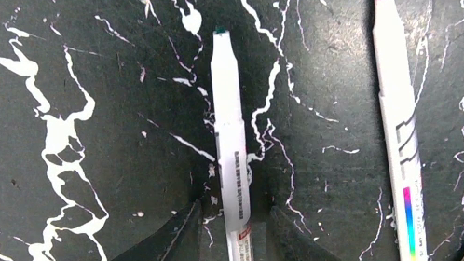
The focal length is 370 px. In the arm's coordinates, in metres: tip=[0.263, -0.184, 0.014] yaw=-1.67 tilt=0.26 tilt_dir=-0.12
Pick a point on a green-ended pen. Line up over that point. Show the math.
Green-ended pen: pixel (229, 150)
Going straight down, the gripper lands at: (232, 208)
Error right in the picture ~ 0.000 m
Error up in the picture ~ 0.034 m
Picture right, in the arm's axes = (cos(yaw), sin(yaw)) = (cos(-1.67), sin(-1.67)) = (-0.099, -0.995)
Picture up, in the arm's axes = (-sin(yaw), cos(yaw)) = (0.995, -0.099)
Move = error right * picture right + error up * picture up = 0.000 * (-0.099, -0.995) + 0.034 * (0.995, -0.099) = (0.034, -0.003) m
Target = tip + move = (0.263, -0.184) + (0.034, -0.003) = (0.297, -0.187) m
Length of the move = sqrt(0.034**2 + (-0.003)**2) = 0.034 m
Lined up already (within 0.02 m)? 0.034 >= 0.02, so no
